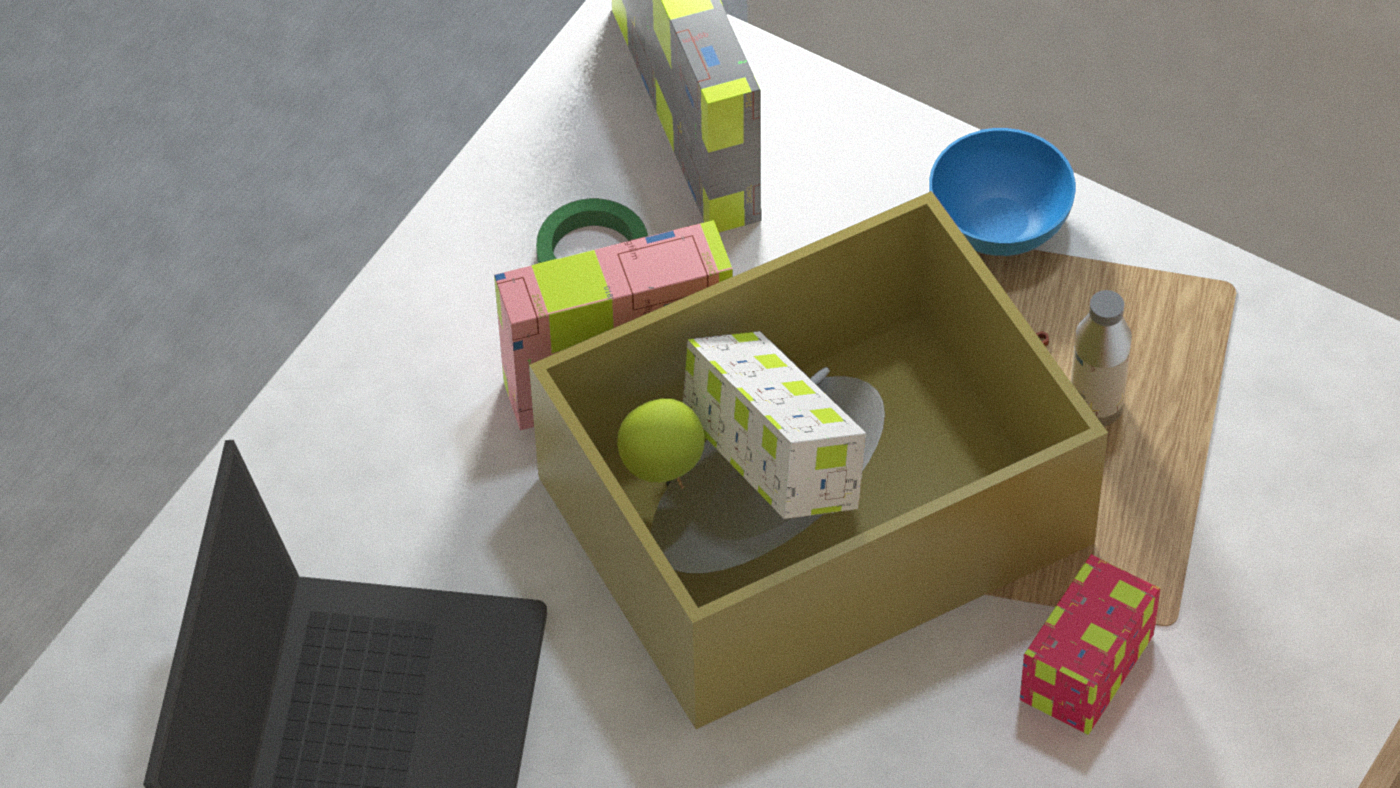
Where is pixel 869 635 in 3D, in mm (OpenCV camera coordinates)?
(147, 209, 3487)

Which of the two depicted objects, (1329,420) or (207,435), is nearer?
(1329,420)

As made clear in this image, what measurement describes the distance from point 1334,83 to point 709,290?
766 millimetres

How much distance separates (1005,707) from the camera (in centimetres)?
347.1

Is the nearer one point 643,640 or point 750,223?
point 643,640

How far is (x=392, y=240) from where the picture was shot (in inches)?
148.75

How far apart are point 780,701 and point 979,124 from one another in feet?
3.332

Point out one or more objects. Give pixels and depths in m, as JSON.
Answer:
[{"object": "bowl", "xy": [1004, 189], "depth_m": 3.794}, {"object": "box", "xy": [1089, 644], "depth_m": 3.415}]

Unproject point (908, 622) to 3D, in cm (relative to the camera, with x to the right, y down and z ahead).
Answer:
(18.1, 19.9, 350.4)

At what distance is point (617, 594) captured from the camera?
3.521m

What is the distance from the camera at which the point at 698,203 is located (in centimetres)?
378.7

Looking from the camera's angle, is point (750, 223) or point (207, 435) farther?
point (207, 435)

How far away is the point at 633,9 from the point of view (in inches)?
150.92

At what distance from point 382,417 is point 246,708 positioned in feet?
1.193

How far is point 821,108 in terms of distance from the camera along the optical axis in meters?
3.865

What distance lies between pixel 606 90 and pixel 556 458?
500mm

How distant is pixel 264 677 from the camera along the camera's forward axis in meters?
3.453

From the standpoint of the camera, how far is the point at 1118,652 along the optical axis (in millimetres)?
3411
